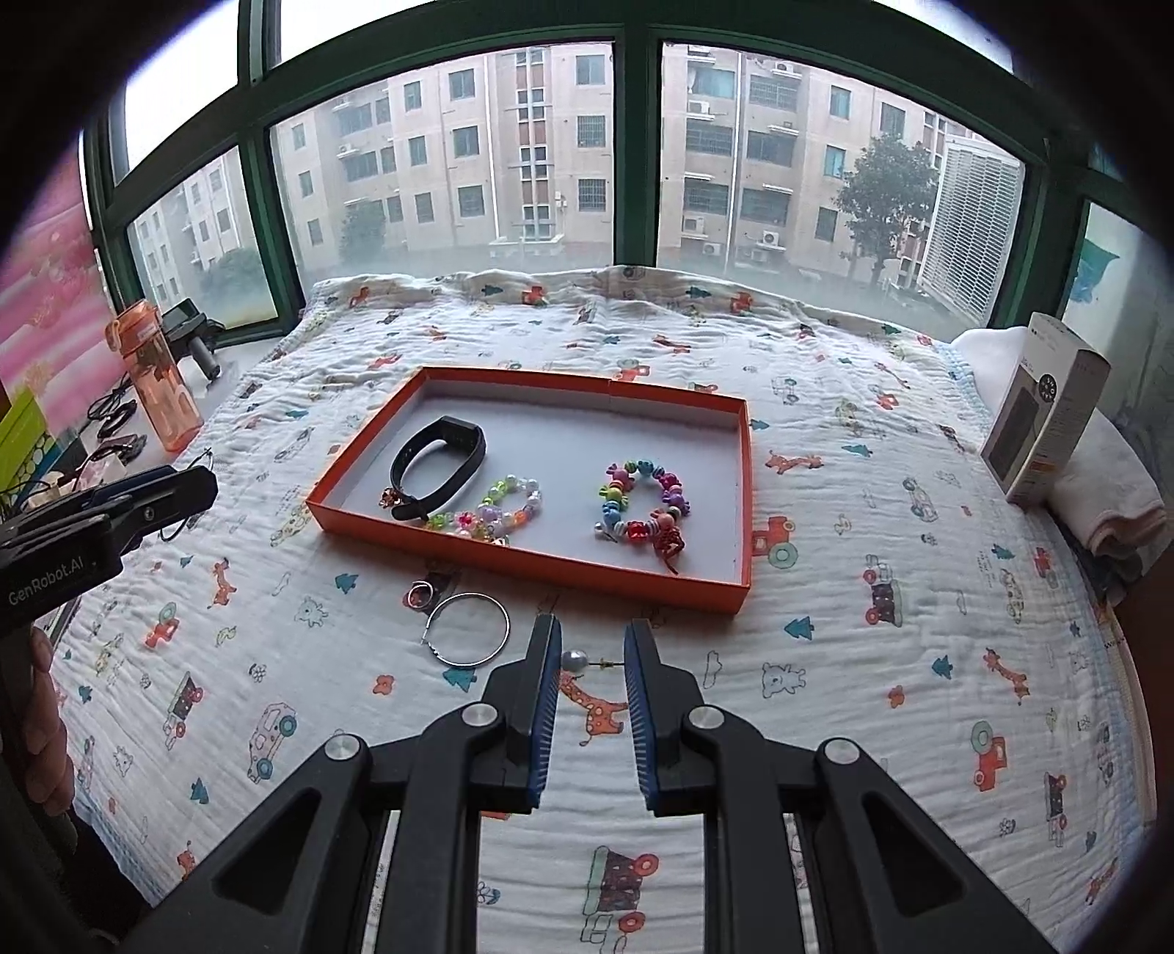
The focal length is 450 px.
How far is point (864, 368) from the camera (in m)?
0.45
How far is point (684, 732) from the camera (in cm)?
7.4
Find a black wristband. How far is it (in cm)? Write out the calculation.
Position in the image: (462, 435)
Edges: (390, 508), (474, 424)
Size in the image = √((474 - 390)² + (508 - 424)²) = 119 px
Real size ≈ 9.0 cm
Depth = focal length · real size / size in the image = 450 · 9.0 / 119 = 34.0 cm
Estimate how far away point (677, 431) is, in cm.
36.8
